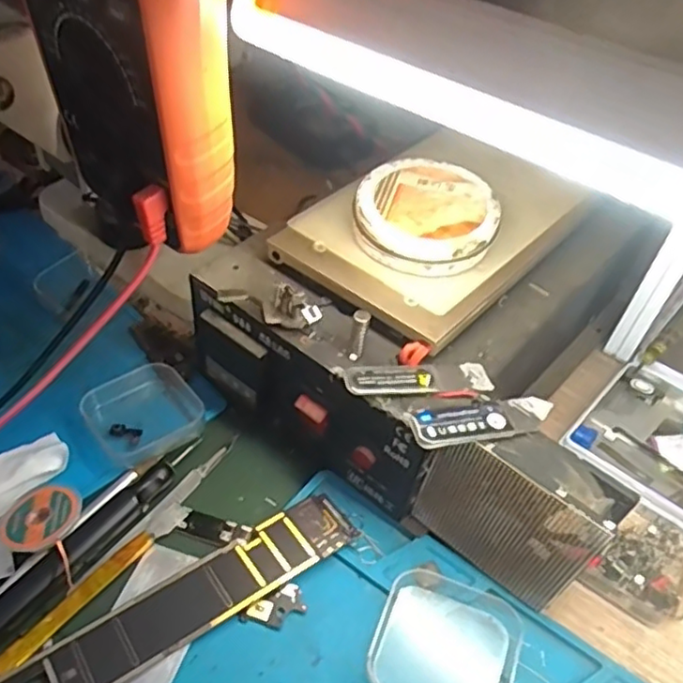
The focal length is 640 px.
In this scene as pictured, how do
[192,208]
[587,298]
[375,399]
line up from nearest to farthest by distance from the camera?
[192,208], [375,399], [587,298]

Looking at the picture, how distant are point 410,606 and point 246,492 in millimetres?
111

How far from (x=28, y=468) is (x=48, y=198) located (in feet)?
0.88

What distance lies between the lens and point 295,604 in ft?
1.02

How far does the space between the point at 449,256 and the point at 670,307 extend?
0.747 feet

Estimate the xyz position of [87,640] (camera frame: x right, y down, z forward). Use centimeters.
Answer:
(-12.3, 14.5, 28.8)

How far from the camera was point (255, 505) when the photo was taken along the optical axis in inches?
14.05

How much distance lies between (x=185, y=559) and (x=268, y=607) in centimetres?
5.2

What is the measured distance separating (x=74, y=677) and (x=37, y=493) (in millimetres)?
102

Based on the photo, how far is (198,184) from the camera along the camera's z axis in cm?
26.3

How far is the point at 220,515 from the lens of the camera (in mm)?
350

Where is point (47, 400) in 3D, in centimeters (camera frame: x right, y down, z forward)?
(-18.6, 3.7, 38.6)

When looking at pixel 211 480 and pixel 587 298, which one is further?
pixel 587 298

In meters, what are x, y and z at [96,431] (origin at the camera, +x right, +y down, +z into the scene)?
(-0.149, 0.054, 0.370)

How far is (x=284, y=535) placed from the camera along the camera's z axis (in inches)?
13.13

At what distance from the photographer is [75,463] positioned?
1.157 feet

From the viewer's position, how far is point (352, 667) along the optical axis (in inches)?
11.57

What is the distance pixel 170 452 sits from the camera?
1.179 ft

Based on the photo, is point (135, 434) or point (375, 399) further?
point (135, 434)

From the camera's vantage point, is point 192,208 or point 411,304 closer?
point 192,208

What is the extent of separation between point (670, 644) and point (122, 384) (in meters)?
0.33

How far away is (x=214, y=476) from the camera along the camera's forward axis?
366 millimetres

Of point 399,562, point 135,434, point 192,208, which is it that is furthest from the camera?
point 135,434
